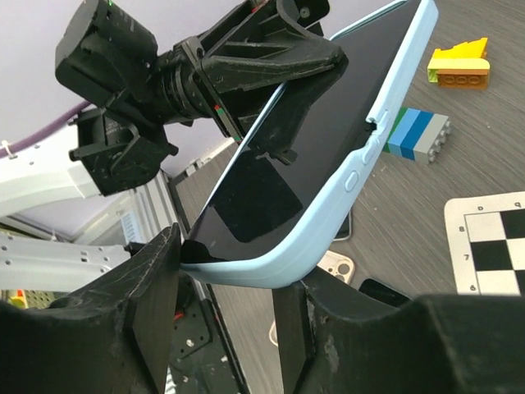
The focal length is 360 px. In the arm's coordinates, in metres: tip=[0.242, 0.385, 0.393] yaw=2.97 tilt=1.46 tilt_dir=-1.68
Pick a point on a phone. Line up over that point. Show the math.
Phone: at (334, 108)
Going straight down, the gripper lands at: (226, 238)
Gap right in the picture ≈ 0.053 m
Gap up in the picture ≈ 0.044 m
Picture right, in the arm's axes = (cos(yaw), sin(yaw)) = (cos(2.97), sin(2.97)) = (-0.985, 0.171)
Picture up, in the arm's axes = (-sin(yaw), cos(yaw)) = (-0.171, -0.985)
Move = gap right * picture right + gap up * picture up = 0.053 * (-0.985, 0.171) + 0.044 * (-0.171, -0.985) = (-0.060, -0.034) m
Target = tip + move = (0.242, 0.385) + (-0.060, -0.034) = (0.182, 0.351) m
Length of the move = sqrt((-0.060)^2 + (-0.034)^2) = 0.069 m
Lined up before moving (within 0.02 m)? 0.069 >= 0.02, so no
